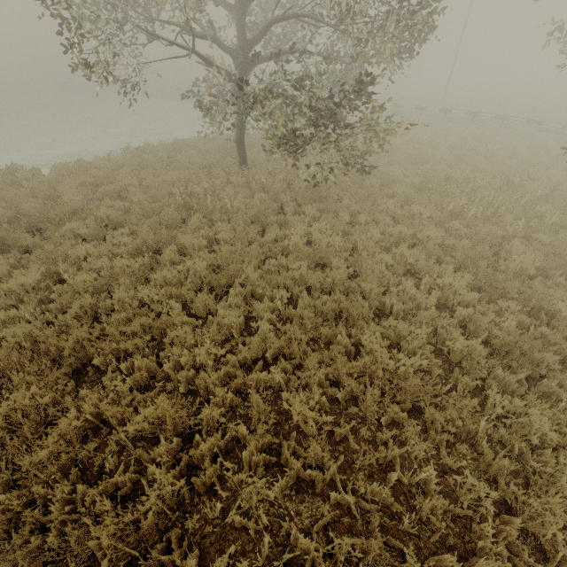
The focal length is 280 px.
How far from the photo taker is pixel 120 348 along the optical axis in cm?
480

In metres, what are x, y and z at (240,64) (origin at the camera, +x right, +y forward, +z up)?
(-1.49, 9.80, 7.58)

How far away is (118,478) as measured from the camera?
128 inches

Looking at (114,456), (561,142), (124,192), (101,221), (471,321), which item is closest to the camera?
(114,456)

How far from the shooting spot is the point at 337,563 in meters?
2.81

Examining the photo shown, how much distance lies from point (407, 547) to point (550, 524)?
1.36 m

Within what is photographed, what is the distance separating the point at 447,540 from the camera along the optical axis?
2.99 metres

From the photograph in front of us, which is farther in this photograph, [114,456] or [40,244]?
[40,244]

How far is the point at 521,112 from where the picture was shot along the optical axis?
87.5ft

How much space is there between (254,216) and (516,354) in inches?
266

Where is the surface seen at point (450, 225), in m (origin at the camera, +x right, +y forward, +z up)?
(4.73, 8.03, 1.64)

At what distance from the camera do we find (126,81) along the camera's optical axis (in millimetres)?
6863

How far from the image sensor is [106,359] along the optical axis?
470cm

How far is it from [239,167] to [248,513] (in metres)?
11.1

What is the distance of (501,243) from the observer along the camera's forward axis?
782 cm

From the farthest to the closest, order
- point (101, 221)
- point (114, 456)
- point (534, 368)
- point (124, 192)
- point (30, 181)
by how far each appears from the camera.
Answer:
point (30, 181) > point (124, 192) > point (101, 221) > point (534, 368) > point (114, 456)

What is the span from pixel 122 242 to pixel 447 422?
7773mm

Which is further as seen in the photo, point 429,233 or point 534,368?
point 429,233

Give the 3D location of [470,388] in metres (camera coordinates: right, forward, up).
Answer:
(2.85, 4.31, -1.60)

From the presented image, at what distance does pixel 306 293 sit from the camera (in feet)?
20.4

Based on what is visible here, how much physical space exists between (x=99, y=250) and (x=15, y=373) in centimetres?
393

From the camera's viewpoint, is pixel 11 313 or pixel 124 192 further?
pixel 124 192

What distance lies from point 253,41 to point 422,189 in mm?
7516
